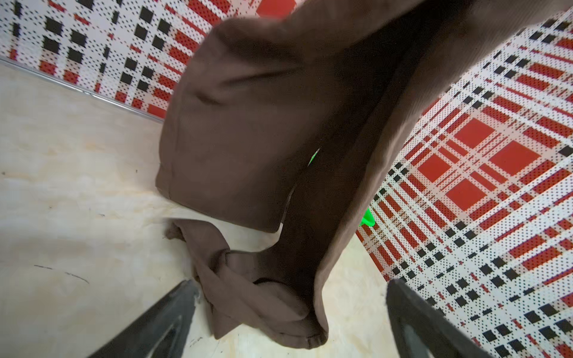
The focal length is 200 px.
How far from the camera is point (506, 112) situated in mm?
578

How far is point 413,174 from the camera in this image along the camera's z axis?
2.357 feet

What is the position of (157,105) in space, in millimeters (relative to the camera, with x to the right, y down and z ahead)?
(-333, -168, 504)

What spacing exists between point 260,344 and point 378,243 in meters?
0.61

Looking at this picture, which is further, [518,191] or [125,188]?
[518,191]

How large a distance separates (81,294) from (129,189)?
147mm

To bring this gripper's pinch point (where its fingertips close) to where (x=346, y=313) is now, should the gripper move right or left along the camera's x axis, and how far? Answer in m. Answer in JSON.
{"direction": "right", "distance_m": 0.122}

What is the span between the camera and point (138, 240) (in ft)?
0.88

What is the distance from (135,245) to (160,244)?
0.094 ft

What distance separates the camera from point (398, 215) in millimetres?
726

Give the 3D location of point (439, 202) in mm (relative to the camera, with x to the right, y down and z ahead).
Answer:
(484, 77, 648)

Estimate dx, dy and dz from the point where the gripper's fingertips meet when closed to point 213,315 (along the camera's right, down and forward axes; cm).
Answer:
(-9.7, 11.4, 16.0)

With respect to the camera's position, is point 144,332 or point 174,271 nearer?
point 144,332

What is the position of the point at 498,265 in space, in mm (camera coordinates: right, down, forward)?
(555, 220, 532)

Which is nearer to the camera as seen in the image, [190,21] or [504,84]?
[190,21]

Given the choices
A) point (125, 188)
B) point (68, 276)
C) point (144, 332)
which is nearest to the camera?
point (144, 332)

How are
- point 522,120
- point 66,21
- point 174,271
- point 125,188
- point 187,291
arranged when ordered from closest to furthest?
point 187,291 < point 174,271 < point 125,188 < point 66,21 < point 522,120

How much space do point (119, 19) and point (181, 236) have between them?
0.41 meters

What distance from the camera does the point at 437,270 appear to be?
2.034ft

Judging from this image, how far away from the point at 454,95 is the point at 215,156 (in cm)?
80.2

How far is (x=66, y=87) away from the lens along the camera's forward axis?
1.217ft

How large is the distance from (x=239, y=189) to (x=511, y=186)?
2.345ft

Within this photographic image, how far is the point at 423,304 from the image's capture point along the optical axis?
7.6 centimetres

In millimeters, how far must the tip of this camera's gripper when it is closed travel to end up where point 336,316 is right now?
389

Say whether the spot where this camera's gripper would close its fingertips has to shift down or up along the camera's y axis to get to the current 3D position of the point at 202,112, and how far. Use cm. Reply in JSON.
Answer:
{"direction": "up", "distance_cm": 11.8}

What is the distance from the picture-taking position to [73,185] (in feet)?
0.87

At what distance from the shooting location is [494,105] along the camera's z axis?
23.63 inches
